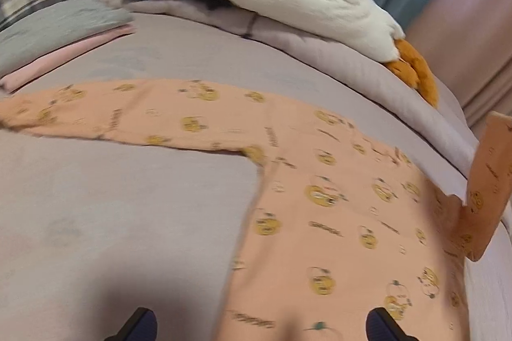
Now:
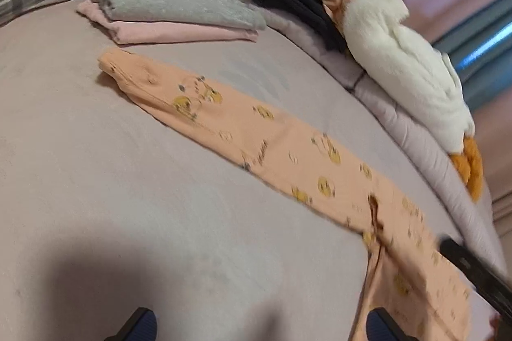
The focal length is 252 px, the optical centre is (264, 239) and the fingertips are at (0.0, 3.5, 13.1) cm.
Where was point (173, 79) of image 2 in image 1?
[46, 99]
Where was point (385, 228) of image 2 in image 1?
[280, 139]
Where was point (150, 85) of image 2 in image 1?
[22, 113]
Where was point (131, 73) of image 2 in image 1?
[9, 111]
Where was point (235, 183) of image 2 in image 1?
[91, 154]
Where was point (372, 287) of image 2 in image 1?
[264, 201]
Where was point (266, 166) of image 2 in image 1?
[119, 129]
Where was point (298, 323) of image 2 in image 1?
[155, 258]
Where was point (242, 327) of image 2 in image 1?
[95, 272]
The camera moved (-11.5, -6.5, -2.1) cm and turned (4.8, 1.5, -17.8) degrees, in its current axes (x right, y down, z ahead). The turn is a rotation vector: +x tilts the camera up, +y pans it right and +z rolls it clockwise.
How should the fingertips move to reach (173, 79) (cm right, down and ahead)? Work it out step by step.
Same point in image 1: (46, 99)
Lens distortion: too large to triangulate
Estimated depth ≈ 21.3 cm
Right of the camera ≈ -9.6 cm
Down from the camera ≈ -16.8 cm
Offset = (right, down, depth) - fingertips = (-9.6, -16.8, 21.3) - (0.0, 3.5, 13.1) = (-9.6, -20.3, 8.2) cm
Between the fingers? no
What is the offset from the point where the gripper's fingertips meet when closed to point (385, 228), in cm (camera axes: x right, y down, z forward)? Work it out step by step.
Same point in image 1: (280, 139)
Lens distortion: too large to triangulate
Estimated depth ≈ 29.3 cm
Right of the camera ≈ 15.4 cm
Down from the camera ≈ -1.5 cm
Offset = (right, down, depth) - fingertips = (15.4, -1.5, 29.3) - (0.0, 3.5, 13.1) = (15.4, -5.0, 16.2) cm
Between the fingers? no
